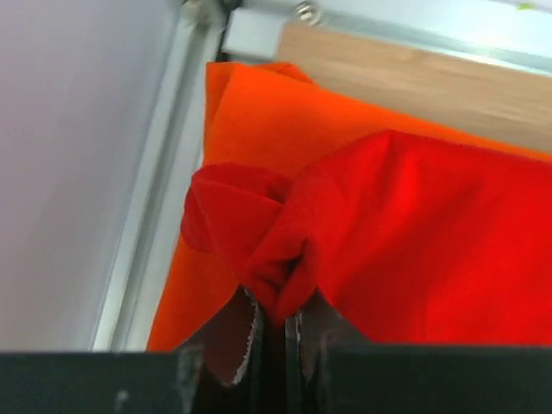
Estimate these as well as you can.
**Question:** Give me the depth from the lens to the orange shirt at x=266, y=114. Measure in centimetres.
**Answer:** 18.1

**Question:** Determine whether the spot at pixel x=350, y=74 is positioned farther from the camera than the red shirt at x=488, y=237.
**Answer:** Yes

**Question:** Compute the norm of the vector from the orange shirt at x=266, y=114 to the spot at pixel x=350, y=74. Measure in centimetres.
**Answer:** 5.0

